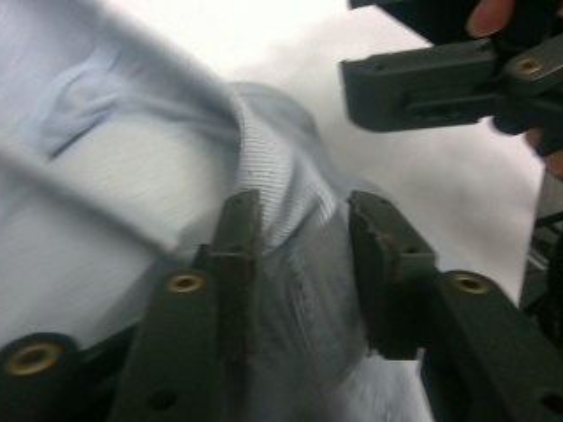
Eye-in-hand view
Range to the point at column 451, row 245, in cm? Around 22.2 centimetres
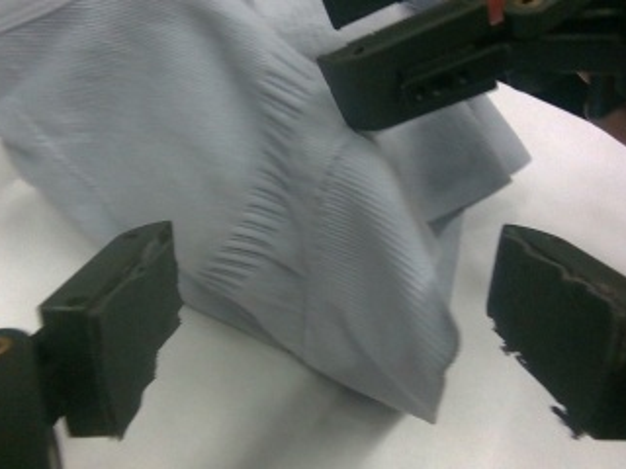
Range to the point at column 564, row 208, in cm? Around 30.8 centimetres
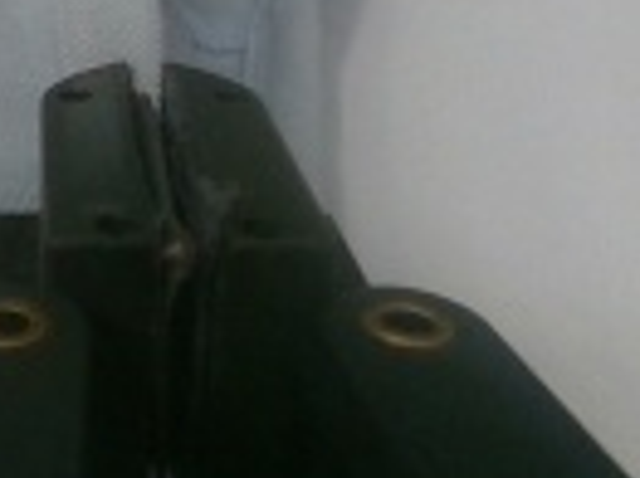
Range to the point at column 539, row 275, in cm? Around 19.9 centimetres
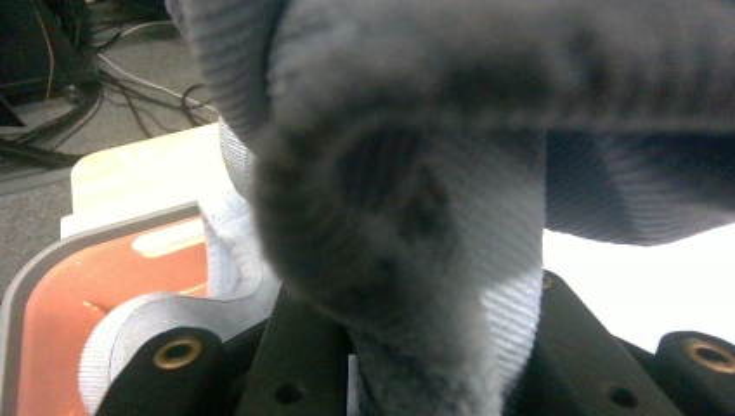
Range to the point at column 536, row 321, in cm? Around 6.5 centimetres
